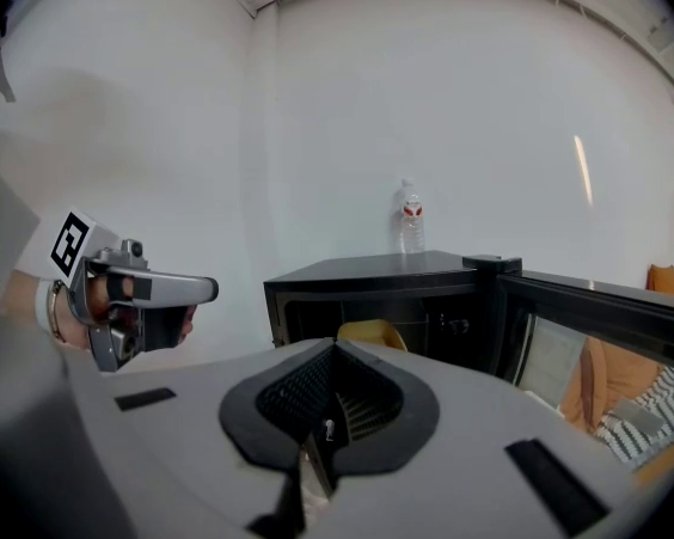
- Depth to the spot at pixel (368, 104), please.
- 49.0 cm
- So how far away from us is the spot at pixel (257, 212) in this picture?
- 63.6 cm
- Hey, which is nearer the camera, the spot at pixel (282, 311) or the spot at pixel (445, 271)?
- the spot at pixel (445, 271)
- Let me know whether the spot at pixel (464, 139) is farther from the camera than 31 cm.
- yes
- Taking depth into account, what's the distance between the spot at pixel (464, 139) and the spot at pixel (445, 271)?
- 54.5 cm
